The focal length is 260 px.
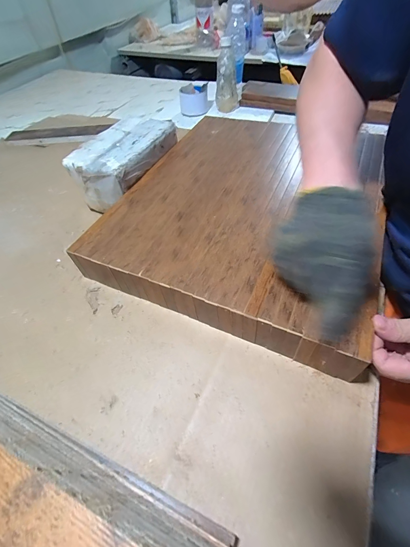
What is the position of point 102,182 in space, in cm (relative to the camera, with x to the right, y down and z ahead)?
(-17.3, -15.3, 44.1)

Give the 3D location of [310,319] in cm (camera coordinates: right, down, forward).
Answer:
(10.9, 4.8, 27.0)

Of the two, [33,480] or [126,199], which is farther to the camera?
[126,199]

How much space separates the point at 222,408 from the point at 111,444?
0.120 meters

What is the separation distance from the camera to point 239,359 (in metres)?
0.313

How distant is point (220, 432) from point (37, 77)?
4.719 feet

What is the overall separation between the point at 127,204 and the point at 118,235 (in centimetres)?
7.2

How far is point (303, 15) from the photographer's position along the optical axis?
4.069ft

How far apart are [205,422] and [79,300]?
24.8 centimetres

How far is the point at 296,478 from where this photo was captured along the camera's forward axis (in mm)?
238

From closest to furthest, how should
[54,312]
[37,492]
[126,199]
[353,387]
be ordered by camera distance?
[37,492], [353,387], [54,312], [126,199]

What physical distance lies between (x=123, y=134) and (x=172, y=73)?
1.091 meters

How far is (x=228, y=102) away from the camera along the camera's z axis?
2.451 ft

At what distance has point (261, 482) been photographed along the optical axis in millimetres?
238

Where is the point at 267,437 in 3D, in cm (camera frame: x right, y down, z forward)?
(6.2, 16.2, 26.0)

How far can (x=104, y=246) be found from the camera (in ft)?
1.209

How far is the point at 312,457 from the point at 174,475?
0.132m

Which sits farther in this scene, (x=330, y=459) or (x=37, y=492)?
(x=330, y=459)

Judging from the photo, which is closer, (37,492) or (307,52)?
(37,492)

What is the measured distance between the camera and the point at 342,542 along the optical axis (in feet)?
0.687

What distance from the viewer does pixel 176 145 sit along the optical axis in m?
0.532

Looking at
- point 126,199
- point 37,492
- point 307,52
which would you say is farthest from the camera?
point 307,52

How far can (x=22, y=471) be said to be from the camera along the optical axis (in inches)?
5.61
